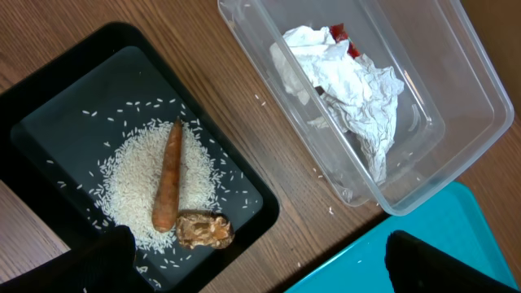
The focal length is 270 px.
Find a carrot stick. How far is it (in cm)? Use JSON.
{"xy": [165, 211], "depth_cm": 27.7}
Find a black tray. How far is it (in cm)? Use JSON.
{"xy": [111, 72], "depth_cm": 29.4}
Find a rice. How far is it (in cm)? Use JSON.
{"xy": [131, 169], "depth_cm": 29.8}
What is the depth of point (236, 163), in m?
0.323
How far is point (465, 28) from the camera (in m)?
0.271
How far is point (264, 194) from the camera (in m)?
0.331
